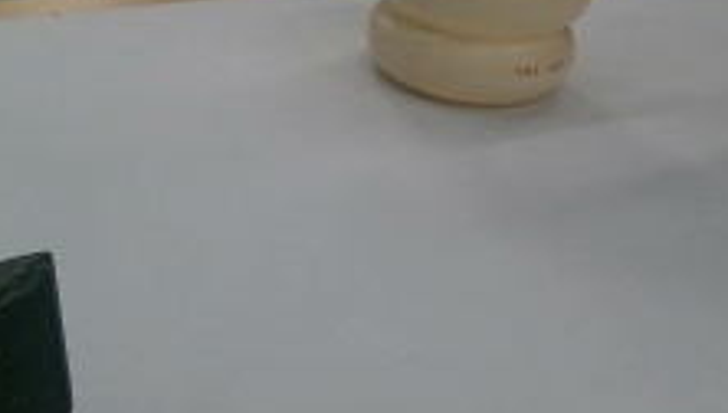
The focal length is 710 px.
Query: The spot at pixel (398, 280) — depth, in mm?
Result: 228 millimeters.
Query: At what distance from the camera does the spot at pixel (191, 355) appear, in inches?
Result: The camera is 7.5 inches from the spot at pixel (191, 355).
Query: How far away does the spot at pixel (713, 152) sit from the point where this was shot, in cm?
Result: Approximately 33.1 centimeters.
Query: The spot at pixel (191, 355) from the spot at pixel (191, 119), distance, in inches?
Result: Estimated: 5.7 inches.
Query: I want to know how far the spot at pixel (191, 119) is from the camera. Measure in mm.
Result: Estimated at 309 millimeters.
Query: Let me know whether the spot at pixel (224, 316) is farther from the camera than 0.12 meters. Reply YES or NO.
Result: YES
